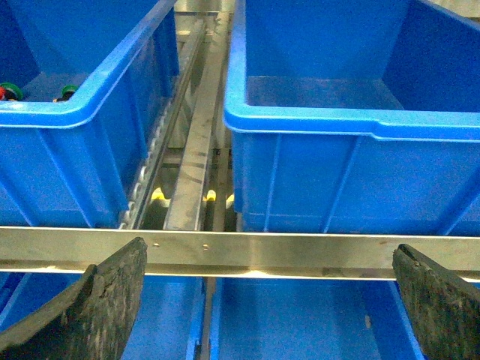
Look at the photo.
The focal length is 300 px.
From the fingertips, the distance to the blue box at (328, 144) comes to 16.6 cm.
